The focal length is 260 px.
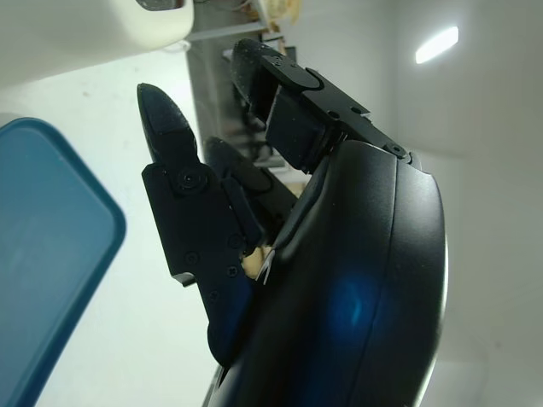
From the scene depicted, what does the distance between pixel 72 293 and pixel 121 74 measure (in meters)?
0.28

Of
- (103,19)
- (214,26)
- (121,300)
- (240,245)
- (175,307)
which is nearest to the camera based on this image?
(240,245)

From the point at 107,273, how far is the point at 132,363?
0.13 metres

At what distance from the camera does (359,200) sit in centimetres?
6.4

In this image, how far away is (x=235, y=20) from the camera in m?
2.42

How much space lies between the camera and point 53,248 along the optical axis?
0.24 m

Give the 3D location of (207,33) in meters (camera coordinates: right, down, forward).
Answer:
(-0.621, -1.637, 2.410)

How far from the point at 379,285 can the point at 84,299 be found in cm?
31.4

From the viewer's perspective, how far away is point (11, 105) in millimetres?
207

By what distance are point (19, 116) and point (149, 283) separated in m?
0.26

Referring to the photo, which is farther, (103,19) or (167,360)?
(167,360)

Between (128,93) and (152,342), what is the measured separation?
14.12 inches

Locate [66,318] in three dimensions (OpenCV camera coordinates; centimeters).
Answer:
(-20.3, 11.4, 24.5)

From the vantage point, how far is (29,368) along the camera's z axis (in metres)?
0.21

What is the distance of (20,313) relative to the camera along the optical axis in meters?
0.20

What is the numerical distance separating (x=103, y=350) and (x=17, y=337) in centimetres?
10.4

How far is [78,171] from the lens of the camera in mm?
266

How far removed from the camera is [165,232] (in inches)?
2.92

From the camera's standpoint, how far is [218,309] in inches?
2.70

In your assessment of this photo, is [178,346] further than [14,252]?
Yes

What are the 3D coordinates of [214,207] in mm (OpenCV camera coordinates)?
(-18, 1, 79)

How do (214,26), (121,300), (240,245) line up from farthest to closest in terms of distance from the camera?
(214,26), (121,300), (240,245)

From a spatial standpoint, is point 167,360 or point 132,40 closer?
point 132,40
